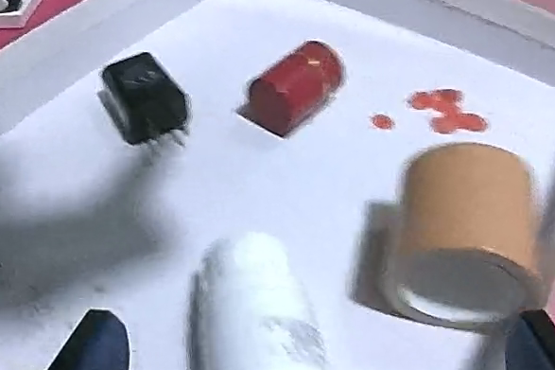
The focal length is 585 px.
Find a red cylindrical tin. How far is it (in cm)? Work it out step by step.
Position in the image: (295, 86)
Opposite edges: (252, 121), (338, 56)
Span in pixels = sqrt((338 - 252)^2 + (121 - 56)^2) = 108 px
Real span: about 5.1 cm
Distance = focal length * real span / span in pixels = 585 * 5.1 / 108 = 27.6 cm
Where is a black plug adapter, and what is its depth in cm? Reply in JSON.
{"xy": [145, 96], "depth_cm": 25.2}
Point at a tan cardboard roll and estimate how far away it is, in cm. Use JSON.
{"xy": [467, 233], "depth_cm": 17.1}
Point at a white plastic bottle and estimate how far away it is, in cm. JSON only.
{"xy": [260, 338], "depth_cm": 15.5}
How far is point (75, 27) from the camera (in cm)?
27.9
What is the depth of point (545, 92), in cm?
30.8
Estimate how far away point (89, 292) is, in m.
0.201
